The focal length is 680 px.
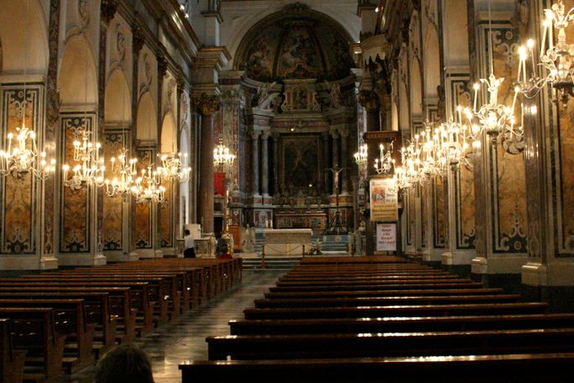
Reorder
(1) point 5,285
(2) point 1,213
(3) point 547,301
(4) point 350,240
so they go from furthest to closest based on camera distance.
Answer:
(4) point 350,240 → (2) point 1,213 → (1) point 5,285 → (3) point 547,301

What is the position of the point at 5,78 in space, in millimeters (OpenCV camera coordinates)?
(-5217, -2093, 12700)

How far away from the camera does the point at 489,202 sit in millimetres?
9481

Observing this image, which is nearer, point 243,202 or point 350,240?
point 350,240

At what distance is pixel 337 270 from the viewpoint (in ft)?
39.2

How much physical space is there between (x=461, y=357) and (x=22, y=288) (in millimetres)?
6292

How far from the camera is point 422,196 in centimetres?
1523

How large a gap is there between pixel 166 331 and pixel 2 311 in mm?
3934

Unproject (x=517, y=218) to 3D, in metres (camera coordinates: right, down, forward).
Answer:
(3.23, 0.38, 9.42)

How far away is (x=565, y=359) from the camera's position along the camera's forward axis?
10.7ft

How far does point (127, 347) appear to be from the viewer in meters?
1.97

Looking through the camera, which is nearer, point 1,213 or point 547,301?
point 547,301

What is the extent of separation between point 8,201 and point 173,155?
900cm

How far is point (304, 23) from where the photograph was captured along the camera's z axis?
3469 cm

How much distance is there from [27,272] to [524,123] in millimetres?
8934

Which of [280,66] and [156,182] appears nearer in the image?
[156,182]

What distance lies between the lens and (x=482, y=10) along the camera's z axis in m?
9.81

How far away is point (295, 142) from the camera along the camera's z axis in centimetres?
3686

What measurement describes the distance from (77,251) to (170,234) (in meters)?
7.28

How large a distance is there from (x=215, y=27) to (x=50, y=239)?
16844mm

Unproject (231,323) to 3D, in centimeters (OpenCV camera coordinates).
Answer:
(-37, 90, 464)

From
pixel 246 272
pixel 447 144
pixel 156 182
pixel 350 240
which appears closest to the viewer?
pixel 447 144

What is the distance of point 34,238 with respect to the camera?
12.3 metres
